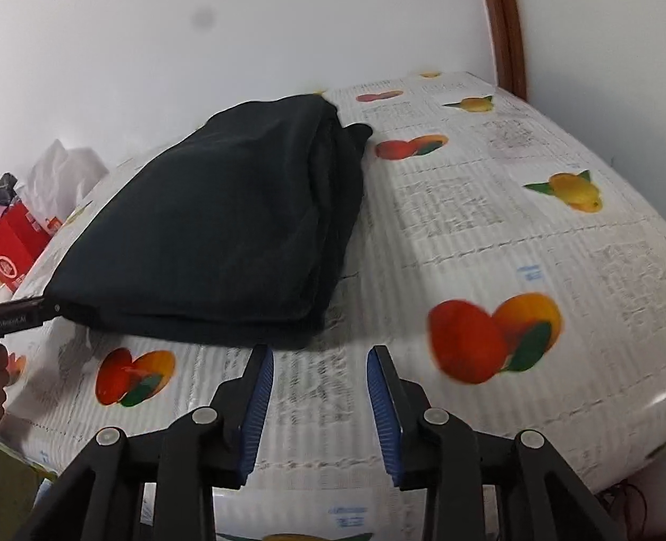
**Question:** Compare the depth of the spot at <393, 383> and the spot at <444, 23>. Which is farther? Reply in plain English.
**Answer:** When the spot at <393, 383> and the spot at <444, 23> are compared by camera distance, the farther is the spot at <444, 23>.

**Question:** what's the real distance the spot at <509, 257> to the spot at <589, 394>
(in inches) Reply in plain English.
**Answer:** The straight-line distance between the spot at <509, 257> and the spot at <589, 394> is 4.2 inches.

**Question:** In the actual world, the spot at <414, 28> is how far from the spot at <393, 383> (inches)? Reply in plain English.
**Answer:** The 3D distance between the spot at <414, 28> and the spot at <393, 383> comes to 27.3 inches.

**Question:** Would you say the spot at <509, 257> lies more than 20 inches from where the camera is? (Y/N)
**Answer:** N.

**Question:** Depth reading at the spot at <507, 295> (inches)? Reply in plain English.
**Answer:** The z-distance from the camera to the spot at <507, 295> is 7.1 inches.

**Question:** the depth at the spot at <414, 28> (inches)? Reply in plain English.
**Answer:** In camera coordinates, the spot at <414, 28> has a depth of 20.5 inches.

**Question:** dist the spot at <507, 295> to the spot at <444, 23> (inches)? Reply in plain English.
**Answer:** The distance of the spot at <507, 295> from the spot at <444, 23> is about 24.8 inches.

